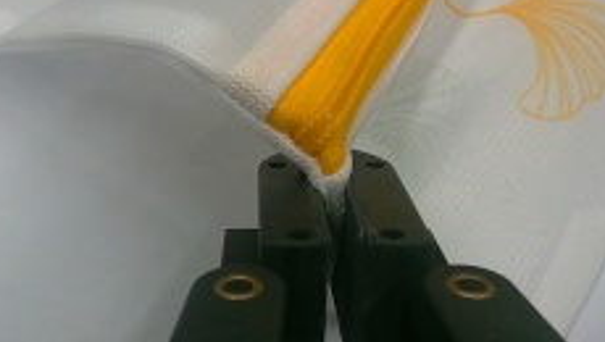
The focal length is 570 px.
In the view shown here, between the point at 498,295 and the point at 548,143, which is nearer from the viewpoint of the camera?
the point at 498,295

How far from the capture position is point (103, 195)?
12.7 centimetres

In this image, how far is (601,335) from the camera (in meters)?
0.13

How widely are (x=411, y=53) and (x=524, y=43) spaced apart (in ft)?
0.12

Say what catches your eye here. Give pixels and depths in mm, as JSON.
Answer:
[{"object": "cloth", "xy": [569, 46], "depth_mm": 171}]

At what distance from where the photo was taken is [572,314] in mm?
127

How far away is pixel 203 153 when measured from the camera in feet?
0.42

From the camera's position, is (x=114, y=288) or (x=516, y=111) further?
(x=516, y=111)

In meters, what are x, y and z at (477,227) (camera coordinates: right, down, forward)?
(0.041, 0.014, 0.136)

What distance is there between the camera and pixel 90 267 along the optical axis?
118mm

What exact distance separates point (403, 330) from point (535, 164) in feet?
0.28

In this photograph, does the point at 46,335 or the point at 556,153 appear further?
the point at 556,153

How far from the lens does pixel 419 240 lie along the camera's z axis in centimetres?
8.0

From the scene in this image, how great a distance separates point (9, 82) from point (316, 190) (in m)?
0.09

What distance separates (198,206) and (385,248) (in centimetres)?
6.0

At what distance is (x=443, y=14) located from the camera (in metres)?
0.17

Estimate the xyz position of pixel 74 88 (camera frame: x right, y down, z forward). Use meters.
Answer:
(-0.055, -0.020, 0.138)

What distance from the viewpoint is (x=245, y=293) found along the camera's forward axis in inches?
2.95
